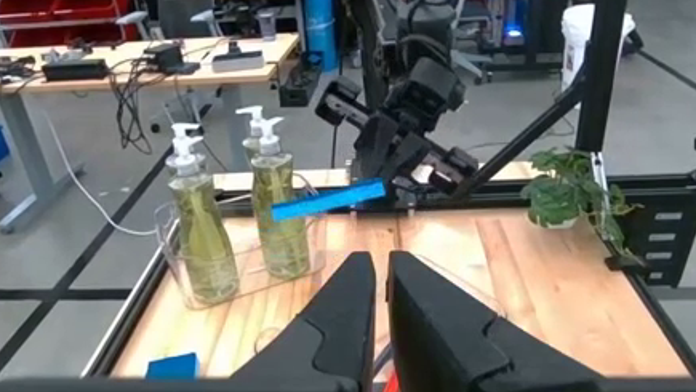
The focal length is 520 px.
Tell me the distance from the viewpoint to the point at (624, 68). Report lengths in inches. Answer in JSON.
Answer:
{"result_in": 160}
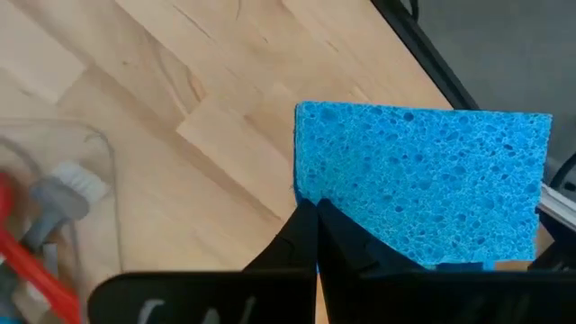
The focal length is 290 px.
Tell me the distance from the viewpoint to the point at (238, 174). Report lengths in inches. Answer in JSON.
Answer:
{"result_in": 10}
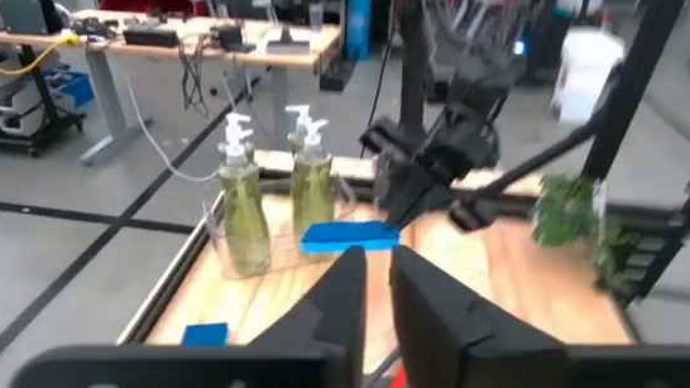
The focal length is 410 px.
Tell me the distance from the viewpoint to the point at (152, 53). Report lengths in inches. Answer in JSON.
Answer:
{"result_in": 80}
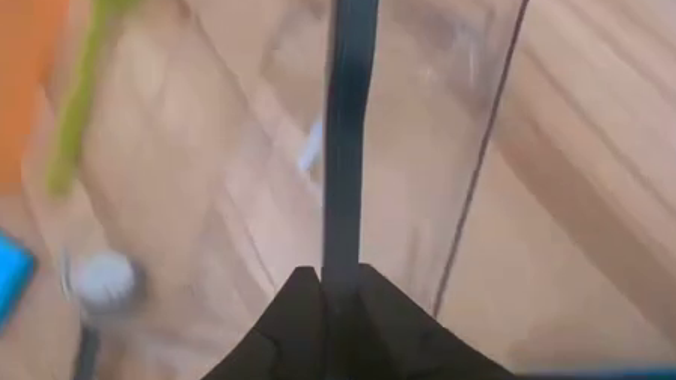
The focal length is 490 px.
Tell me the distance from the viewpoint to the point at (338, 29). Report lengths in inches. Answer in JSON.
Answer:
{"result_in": 4}
